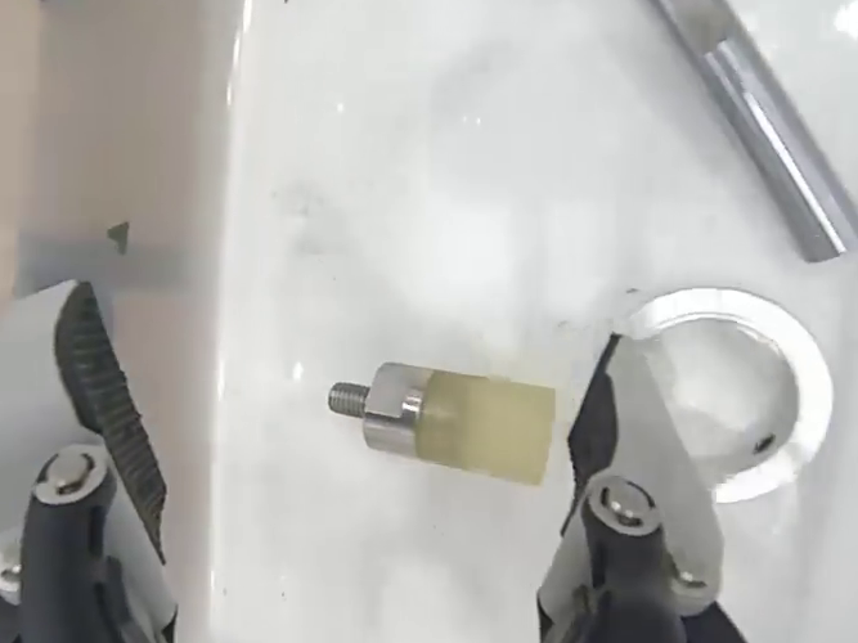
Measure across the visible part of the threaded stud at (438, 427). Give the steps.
Physical size ≈ 2.5 cm
Edge pixels: (431, 463), (449, 372)
Size in pixels = √((449 - 431)² + (463 - 372)²) = 93 px
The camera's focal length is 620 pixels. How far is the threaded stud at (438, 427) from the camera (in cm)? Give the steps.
Depth = focal length × physical size / size in pixels = 620 × 2.5 / 93 = 16.7 cm
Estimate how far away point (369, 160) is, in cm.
18.1
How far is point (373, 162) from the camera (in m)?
0.18
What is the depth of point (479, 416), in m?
0.16
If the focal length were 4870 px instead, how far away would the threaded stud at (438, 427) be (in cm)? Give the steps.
Depth = focal length × physical size / size in pixels = 4870 × 2.5 / 93 = 130.9 cm
